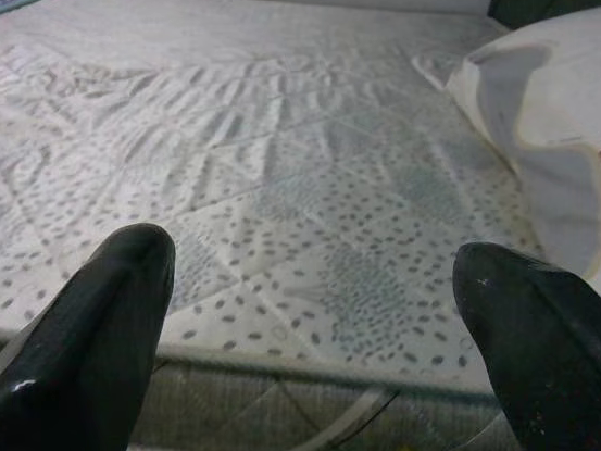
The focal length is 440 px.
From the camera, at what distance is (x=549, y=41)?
499 mm

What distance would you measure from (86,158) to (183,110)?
170mm

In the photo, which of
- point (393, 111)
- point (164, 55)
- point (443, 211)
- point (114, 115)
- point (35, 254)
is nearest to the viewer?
point (35, 254)

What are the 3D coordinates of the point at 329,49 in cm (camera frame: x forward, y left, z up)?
(94.0, -6.1, 37.0)

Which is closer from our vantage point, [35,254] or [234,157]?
[35,254]

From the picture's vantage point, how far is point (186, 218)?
1.281 ft

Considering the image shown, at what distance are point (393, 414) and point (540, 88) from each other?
36.9 centimetres

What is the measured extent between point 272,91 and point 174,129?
8.00 inches

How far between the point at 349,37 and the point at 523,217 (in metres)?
0.740

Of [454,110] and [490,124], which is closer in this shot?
[490,124]

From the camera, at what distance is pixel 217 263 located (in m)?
0.345

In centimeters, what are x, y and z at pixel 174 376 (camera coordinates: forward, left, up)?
(26.9, 7.7, -9.2)

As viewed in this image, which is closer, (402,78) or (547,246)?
(547,246)

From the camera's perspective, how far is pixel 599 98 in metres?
0.382

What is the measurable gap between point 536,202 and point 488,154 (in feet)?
0.596

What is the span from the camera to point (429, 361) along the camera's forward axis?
0.287 metres

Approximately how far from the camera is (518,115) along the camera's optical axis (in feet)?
1.606

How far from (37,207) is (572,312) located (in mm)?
422

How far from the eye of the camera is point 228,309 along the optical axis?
30.7 cm

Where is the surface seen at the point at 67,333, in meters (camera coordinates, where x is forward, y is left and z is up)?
(0.061, 0.033, -0.015)

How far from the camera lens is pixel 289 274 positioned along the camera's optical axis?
34.1cm

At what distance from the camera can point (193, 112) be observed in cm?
59.4

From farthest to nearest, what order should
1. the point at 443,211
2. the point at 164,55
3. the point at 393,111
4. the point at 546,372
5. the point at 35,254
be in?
the point at 164,55, the point at 393,111, the point at 443,211, the point at 35,254, the point at 546,372
